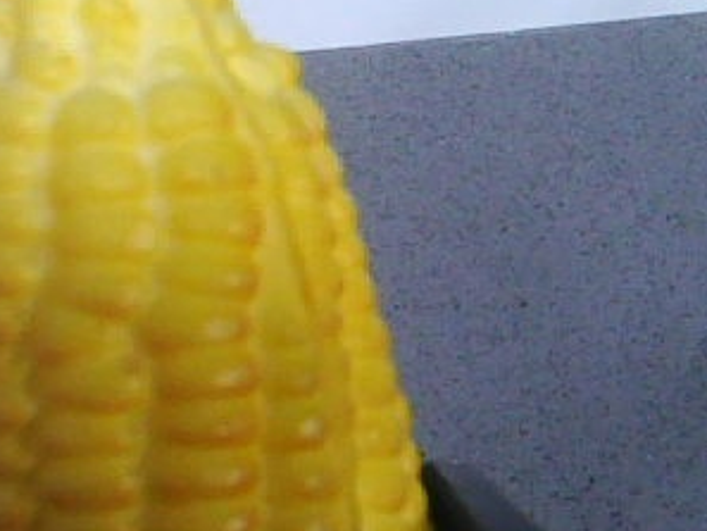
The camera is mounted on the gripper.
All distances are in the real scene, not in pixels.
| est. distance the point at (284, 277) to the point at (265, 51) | 0.02 m |
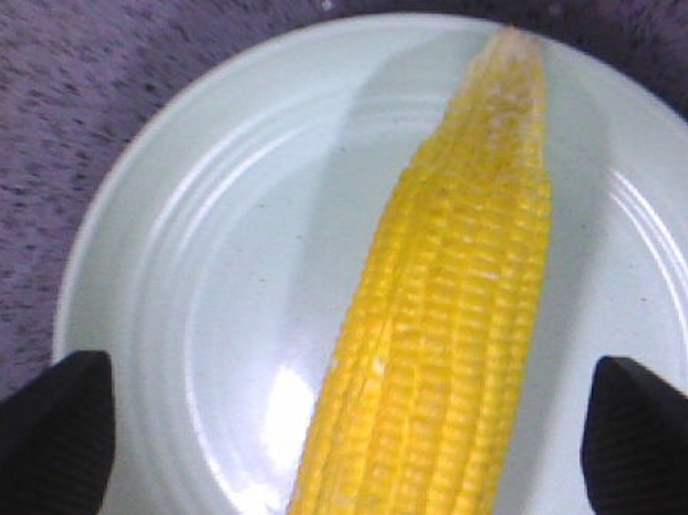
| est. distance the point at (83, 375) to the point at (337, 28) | 0.12 m |
